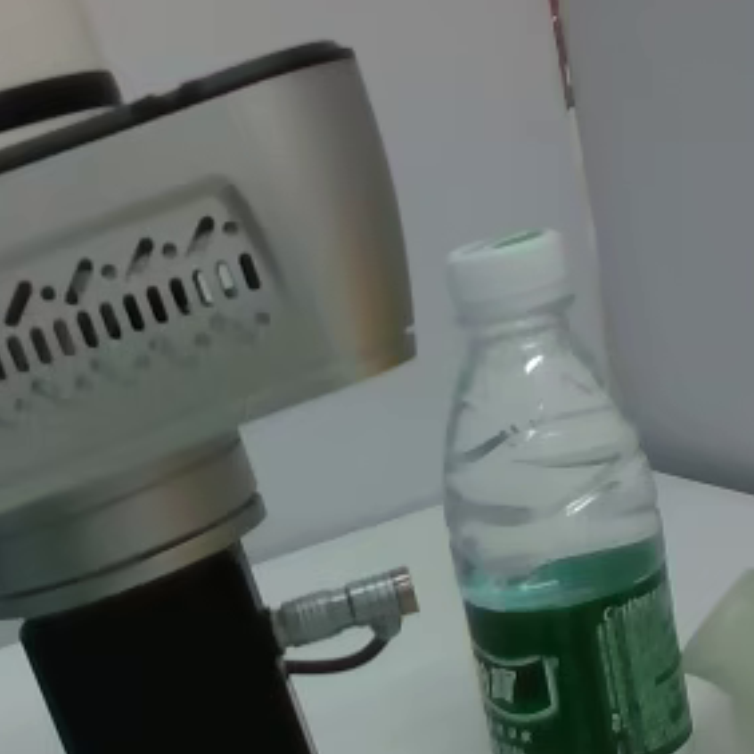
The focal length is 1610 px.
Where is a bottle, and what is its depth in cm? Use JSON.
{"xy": [546, 477], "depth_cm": 43.4}
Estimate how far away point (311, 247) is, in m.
0.24
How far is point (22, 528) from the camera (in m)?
0.27
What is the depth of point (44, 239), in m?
0.23
